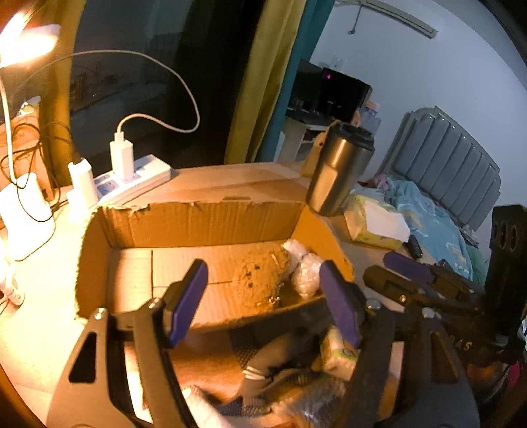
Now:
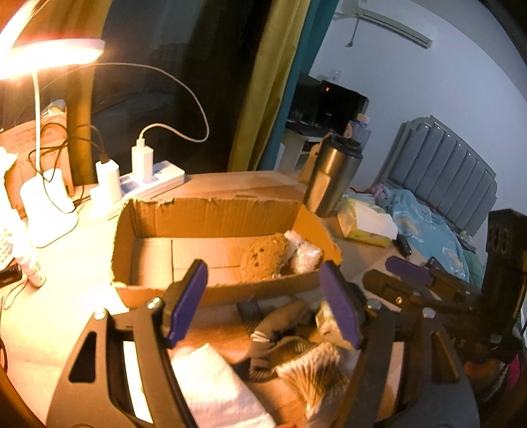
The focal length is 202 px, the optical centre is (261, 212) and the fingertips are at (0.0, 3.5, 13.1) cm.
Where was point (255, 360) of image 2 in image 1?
[248, 399]
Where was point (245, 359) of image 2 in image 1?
[237, 398]
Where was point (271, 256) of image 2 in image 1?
[268, 275]
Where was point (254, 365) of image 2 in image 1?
[247, 404]
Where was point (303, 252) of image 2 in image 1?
[306, 267]
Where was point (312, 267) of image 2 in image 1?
[317, 284]
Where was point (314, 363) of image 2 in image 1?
[316, 401]
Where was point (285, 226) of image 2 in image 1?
[287, 229]
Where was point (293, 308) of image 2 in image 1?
[293, 339]
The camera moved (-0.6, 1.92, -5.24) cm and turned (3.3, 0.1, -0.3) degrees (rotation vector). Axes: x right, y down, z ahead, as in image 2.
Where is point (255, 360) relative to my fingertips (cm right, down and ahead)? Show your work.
In image 1: (248, 399)
Lens distortion: too large to triangulate
Depth by eye ~ 15.7 cm
Right of the camera ~ -0.6 cm
Down from the camera ~ 14.3 cm
Offset = (right, down, depth) - fingertips = (-0.6, 14.3, 15.7) - (0.0, 3.5, 13.1) = (-0.6, 10.8, 2.6) cm
Is that point where the fingertips would close? no
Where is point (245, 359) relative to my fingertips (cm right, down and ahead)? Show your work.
In image 1: (237, 398)
Lens distortion: too large to triangulate
Depth by eye ~ 15.7 cm
Right of the camera ~ -1.5 cm
Down from the camera ~ 14.2 cm
Offset = (right, down, depth) - fingertips = (-1.5, 14.2, 15.7) - (0.0, 3.5, 13.1) = (-1.5, 10.7, 2.6) cm
Is that point where the fingertips would close? no
